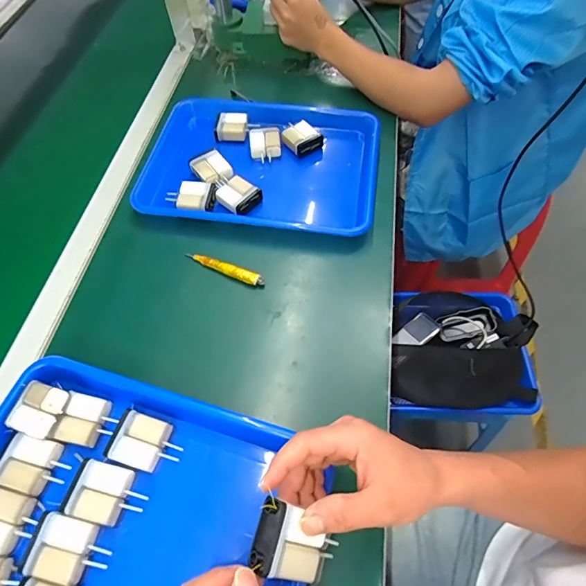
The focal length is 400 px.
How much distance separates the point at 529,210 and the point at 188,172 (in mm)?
718

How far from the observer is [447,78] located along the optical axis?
61.5 cm

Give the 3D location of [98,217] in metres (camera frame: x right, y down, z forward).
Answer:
(-0.277, -0.107, 0.574)

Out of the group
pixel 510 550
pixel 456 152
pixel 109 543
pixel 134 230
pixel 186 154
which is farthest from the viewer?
pixel 456 152

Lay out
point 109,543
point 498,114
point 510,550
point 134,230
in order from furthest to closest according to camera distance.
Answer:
point 498,114
point 134,230
point 510,550
point 109,543

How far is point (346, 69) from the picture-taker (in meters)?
0.710

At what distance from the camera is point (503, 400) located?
0.738 m

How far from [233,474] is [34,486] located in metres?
0.179

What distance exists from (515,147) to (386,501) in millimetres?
710

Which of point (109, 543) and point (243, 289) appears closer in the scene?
point (109, 543)

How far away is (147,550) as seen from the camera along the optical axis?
14.05 inches

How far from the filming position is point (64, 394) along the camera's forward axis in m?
0.390

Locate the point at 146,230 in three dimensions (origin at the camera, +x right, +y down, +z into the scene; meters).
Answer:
(-0.203, -0.087, 0.559)

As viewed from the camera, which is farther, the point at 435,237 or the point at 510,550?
the point at 435,237

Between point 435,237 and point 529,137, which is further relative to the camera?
point 435,237

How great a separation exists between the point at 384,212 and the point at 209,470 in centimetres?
39.6

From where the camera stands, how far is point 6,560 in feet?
1.126

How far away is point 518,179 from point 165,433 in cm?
79.3

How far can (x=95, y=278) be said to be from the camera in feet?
1.736

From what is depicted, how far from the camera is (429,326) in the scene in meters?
0.775

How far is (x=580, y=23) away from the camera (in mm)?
526

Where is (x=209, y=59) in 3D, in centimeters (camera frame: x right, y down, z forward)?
(-16.2, -45.1, 78.0)

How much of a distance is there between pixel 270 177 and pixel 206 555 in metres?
0.482
